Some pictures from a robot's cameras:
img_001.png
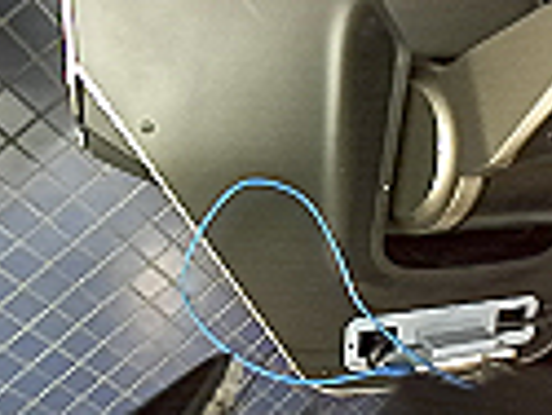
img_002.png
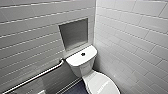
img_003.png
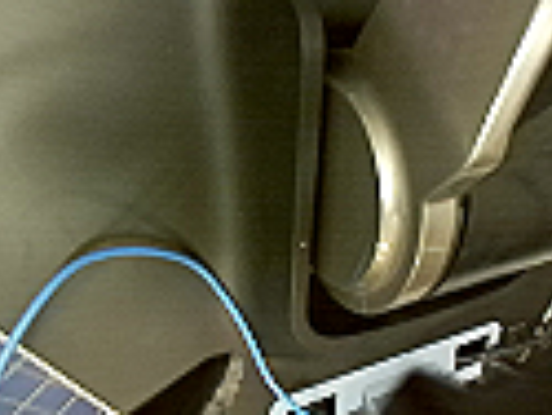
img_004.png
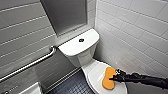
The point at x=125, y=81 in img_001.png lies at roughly 27.3 centimetres from the camera.
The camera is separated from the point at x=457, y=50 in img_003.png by 12.9 centimetres.
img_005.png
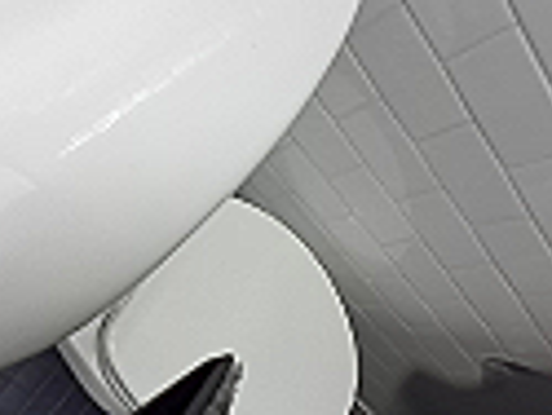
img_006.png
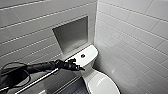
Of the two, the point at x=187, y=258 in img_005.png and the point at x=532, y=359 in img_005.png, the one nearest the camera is the point at x=187, y=258 in img_005.png.
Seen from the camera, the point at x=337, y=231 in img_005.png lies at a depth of 70.3 centimetres.
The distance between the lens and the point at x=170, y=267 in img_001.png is 65.8 centimetres.
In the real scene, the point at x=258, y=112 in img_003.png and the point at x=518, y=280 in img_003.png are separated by 23.9 centimetres, point to point.
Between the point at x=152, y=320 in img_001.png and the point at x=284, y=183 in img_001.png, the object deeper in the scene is the point at x=152, y=320 in img_001.png.
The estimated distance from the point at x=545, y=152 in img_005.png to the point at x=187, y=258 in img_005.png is 45.8 centimetres.
